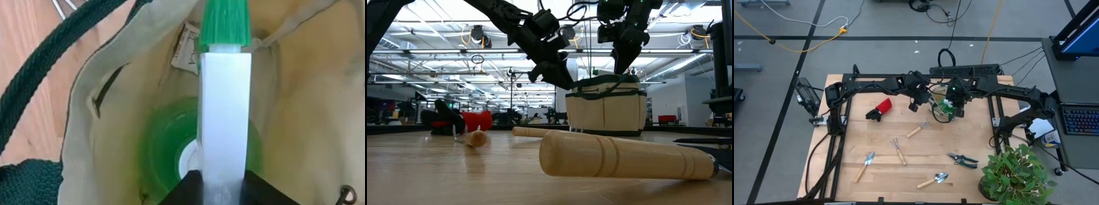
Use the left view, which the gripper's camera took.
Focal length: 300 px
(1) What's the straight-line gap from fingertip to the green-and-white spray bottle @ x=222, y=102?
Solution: That's about 3.3 centimeters.
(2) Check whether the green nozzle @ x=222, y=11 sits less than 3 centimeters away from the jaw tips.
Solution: No.
